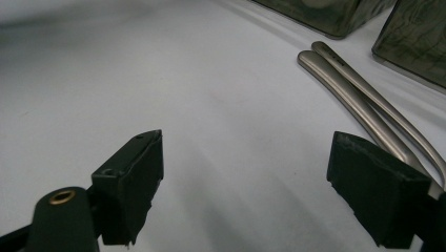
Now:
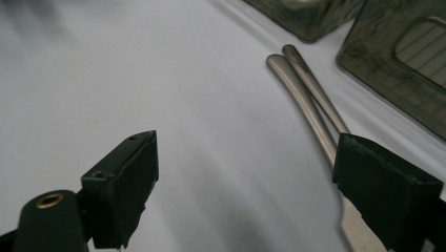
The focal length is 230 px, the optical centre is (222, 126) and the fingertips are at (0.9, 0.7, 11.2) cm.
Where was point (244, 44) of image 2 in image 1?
[270, 44]
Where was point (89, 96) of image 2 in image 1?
[111, 103]
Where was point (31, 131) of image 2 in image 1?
[49, 141]
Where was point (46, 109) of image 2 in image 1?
[66, 119]
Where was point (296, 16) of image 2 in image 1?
[321, 13]
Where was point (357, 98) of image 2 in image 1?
[404, 88]
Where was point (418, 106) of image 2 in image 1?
out of view
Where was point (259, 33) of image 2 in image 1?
[284, 33]
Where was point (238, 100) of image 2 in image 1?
[273, 98]
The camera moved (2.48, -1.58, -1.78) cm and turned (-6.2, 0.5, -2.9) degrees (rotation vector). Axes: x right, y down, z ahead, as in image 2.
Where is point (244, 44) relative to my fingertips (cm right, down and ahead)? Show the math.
Match in image 1: (270, 44)
Lens distortion: small
With the camera's turn undone = (270, 44) rotated by (6.2, -0.5, 2.9) degrees = (275, 18)
Parallax in x = 275 - 244 = 31 px
Pixels from centre = 275 - 222 = 53 px
Depth = (focal length · move right - pixels from centre · move ahead) / parallax = (230 · 2.48 - 53 · (-1.78)) / 31 = (570.4 - (-94.34)) / 31 = 664.74 / 31 = 21.4 cm
Right of the camera = (x - centre x) · depth / focal length = (244 - 222) · 21.4 / 230 = 2.0 cm
Down from the camera = (y - centre y) · depth / focal length = (44 - 126) · 21.4 / 230 = -7.6 cm
From the fingertips = (right, down, depth) - fingertips = (2.0, -7.6, 21.4) - (0.9, 0.7, 11.2) = (1.1, -8.3, 10.2) cm
Between the fingers? no
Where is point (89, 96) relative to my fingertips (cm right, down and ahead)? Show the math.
Match in image 1: (111, 103)
Lens distortion: small
With the camera's turn undone = (111, 103) rotated by (6.2, -0.5, 2.9) degrees = (108, 72)
Parallax in y = 72 - 96 = -24 px
Pixels from centre = 72 - 126 = -54 px
Depth = (focal length · move down - pixels from centre · move ahead) / parallax = (230 · (-1.58) - (-54) · (-1.78)) / (-24) = (-363.4 - 96.12) / (-24) = -459.52 / (-24) = 19.1 cm
Right of the camera ≈ -11.2 cm
Down from the camera ≈ -2.5 cm
From the fingertips = (right, down, depth) - fingertips = (-11.2, -2.5, 19.1) - (0.9, 0.7, 11.2) = (-12.1, -3.2, 7.9) cm
Between the fingers? no
